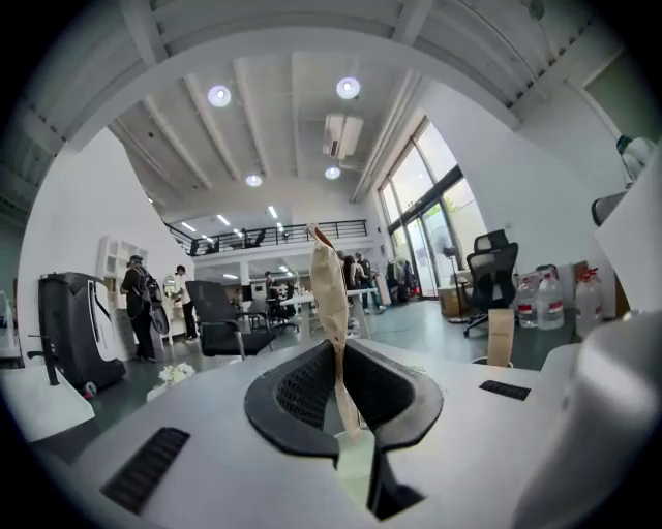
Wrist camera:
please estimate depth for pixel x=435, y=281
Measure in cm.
Pixel x=435, y=281 sits about 353.9 centimetres away.
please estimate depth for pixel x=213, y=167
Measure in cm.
Pixel x=213, y=167 sits about 434.0 centimetres away.
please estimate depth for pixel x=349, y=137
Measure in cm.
Pixel x=349, y=137 sits about 384.8 centimetres away.
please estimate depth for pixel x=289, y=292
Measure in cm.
Pixel x=289, y=292 sits about 349.1 centimetres away.
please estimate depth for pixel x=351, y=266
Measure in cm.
Pixel x=351, y=266 sits about 311.8 centimetres away.
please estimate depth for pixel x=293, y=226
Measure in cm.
Pixel x=293, y=226 sits about 574.8 centimetres away.
